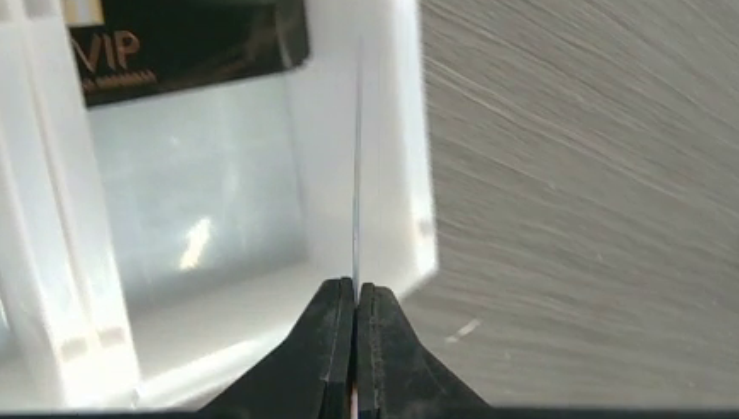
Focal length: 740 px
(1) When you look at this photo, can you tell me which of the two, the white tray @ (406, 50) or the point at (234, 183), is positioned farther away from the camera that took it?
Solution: The point at (234, 183)
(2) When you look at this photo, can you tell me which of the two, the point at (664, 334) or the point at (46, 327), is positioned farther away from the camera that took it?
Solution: The point at (664, 334)
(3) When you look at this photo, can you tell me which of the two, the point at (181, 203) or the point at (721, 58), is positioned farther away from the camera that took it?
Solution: The point at (721, 58)
